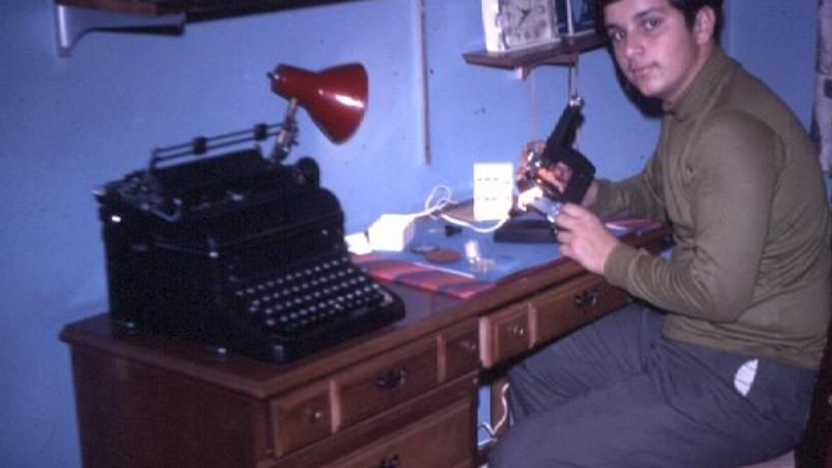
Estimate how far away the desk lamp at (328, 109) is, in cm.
248.0
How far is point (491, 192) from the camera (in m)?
2.861
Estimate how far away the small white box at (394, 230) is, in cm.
261.9
